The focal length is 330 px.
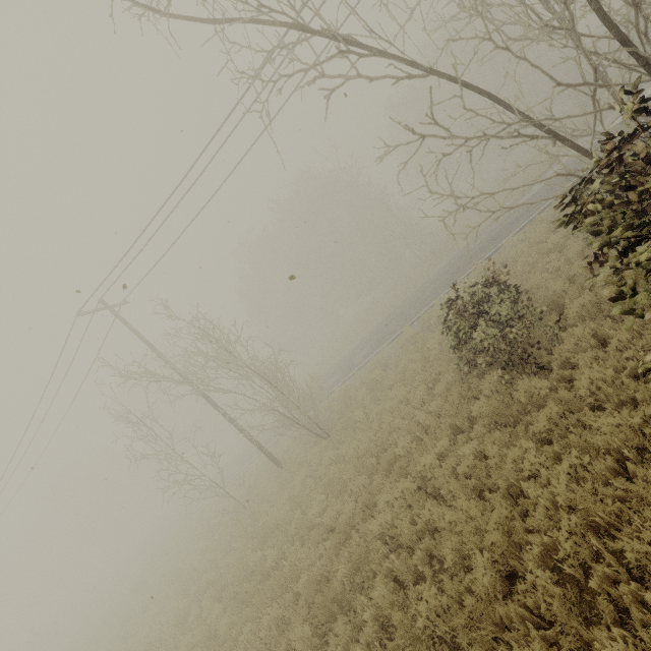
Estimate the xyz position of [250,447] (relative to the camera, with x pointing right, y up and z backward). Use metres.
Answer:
(-6.63, -10.77, -28.84)

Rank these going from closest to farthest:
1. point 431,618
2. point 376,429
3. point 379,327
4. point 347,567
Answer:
1. point 431,618
2. point 347,567
3. point 376,429
4. point 379,327

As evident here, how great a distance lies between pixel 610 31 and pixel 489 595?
311 inches

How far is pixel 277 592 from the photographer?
27.1ft

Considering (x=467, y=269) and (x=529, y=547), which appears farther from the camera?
(x=467, y=269)

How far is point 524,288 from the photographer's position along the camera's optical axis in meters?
10.2

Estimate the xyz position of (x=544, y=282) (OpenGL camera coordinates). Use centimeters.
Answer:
(657, 130, -976)

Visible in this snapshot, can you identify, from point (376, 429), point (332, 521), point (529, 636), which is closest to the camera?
point (529, 636)

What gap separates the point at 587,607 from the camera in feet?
12.6

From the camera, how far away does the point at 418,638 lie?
487 centimetres

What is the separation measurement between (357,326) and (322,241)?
11.7 metres

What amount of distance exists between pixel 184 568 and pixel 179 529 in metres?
12.4

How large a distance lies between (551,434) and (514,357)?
9.41 feet

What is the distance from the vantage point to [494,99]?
582 cm

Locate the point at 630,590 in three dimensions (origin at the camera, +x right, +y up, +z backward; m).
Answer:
(3.30, -2.87, -3.52)

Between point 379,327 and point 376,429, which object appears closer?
point 376,429

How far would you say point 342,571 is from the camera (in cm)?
734

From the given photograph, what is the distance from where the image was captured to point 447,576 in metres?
4.92

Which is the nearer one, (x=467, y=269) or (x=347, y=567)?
(x=347, y=567)
